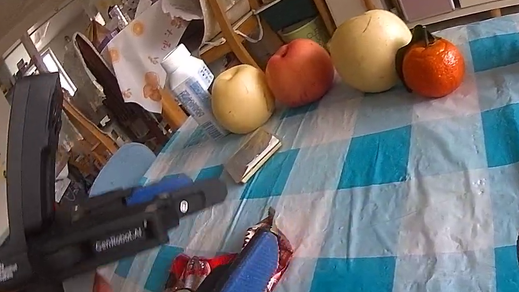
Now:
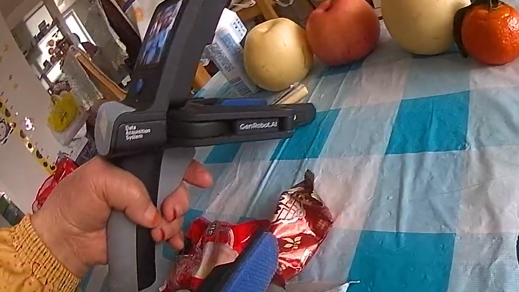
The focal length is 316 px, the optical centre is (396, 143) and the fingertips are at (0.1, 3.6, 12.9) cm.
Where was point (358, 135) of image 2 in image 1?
[314, 172]
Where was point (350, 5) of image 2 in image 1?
[304, 50]
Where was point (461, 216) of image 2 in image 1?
[401, 241]
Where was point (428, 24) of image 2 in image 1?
[371, 65]
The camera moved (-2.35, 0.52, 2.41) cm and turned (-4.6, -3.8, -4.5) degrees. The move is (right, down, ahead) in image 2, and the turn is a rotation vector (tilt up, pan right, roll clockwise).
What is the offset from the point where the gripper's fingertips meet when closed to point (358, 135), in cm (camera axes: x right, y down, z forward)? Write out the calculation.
In image 1: (314, 172)
Lens distortion: too large to triangulate
Depth by eye ≈ 23.8 cm
Right of the camera = (x - centre x) · depth / focal length = (358 - 396) · 23.8 / 316 = -2.9 cm
Down from the camera = (y - centre y) · depth / focal length = (135 - 143) · 23.8 / 316 = -0.6 cm
From the fingertips = (right, down, depth) - fingertips = (-2.9, -0.6, 23.8) - (0.1, 3.6, 12.9) = (-3.0, -4.2, 10.9) cm
Between the fingers? no
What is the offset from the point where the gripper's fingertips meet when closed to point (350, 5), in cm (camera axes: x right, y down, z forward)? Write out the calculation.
In image 1: (304, 50)
Lens distortion: too large to triangulate
Depth by eye ≈ 28.5 cm
Right of the camera ≈ -4.5 cm
Down from the camera ≈ -13.4 cm
From the fingertips = (right, down, depth) - fingertips = (-4.5, -13.4, 28.5) - (0.1, 3.6, 12.9) = (-4.6, -17.0, 15.6) cm
Between the fingers? no
